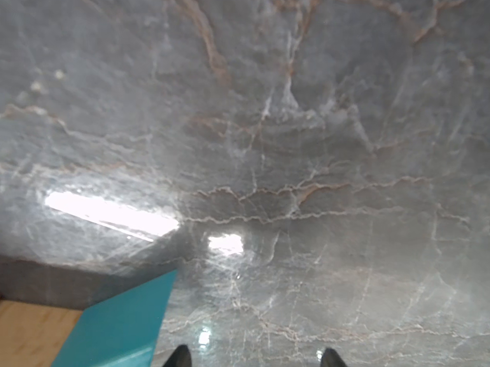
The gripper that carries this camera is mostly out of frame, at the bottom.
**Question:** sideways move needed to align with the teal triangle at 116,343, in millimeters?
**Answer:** 43 millimeters left

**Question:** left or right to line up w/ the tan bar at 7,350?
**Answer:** left

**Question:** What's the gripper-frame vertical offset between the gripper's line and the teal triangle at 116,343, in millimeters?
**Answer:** 18 millimeters up

